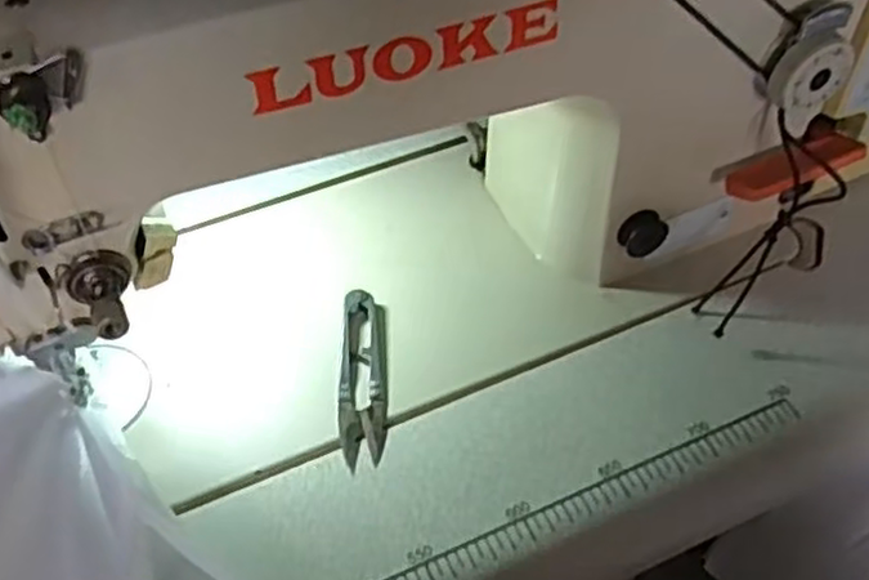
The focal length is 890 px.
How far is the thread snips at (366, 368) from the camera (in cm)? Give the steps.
Edge pixels: (354, 290), (354, 471)
Physical size ≈ 9.4 cm
Size in pixels = 471 - 290 = 181 px
Depth = focal length * physical size / size in pixels = 890 * 9.4 / 181 = 46.2 cm
